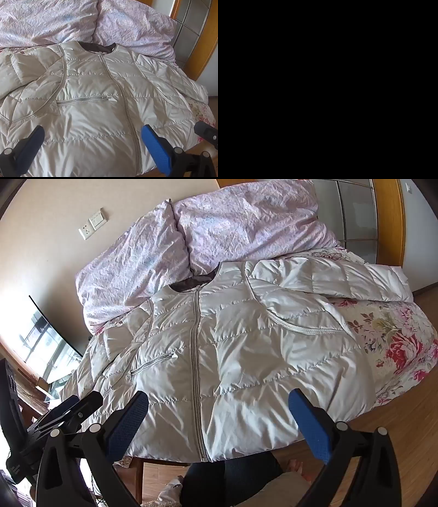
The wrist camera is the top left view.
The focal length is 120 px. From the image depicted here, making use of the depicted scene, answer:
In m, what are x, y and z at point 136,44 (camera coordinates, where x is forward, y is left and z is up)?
(0.603, -0.161, 0.247)

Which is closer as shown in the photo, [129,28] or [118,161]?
[118,161]

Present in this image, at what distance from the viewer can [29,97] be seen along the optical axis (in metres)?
0.226

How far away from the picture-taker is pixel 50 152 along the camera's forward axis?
16.0cm

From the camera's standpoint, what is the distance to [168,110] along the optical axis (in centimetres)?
33.1

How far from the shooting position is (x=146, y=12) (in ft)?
1.838

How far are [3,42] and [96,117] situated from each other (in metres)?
0.598

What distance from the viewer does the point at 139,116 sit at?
28.7 cm

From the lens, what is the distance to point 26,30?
1.335ft

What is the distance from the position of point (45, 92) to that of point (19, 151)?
21.6cm

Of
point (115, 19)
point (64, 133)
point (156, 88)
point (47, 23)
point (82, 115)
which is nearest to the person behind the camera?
point (64, 133)

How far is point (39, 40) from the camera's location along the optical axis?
44.6 centimetres

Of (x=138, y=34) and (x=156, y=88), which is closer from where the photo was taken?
(x=156, y=88)

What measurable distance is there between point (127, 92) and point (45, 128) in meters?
0.228

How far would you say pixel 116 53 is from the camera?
1.687ft

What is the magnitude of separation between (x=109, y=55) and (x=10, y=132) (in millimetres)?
458

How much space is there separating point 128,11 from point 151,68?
34.3 centimetres

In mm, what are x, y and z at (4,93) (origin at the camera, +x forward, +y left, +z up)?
(216, 274, -10)

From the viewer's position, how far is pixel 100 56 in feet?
1.550

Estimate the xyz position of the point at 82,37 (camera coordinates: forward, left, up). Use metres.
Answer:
(0.502, 0.120, 0.246)

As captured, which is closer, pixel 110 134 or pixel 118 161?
pixel 118 161

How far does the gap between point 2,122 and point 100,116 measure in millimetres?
218

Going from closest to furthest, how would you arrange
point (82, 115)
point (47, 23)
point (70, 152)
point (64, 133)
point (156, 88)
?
1. point (70, 152)
2. point (64, 133)
3. point (82, 115)
4. point (156, 88)
5. point (47, 23)
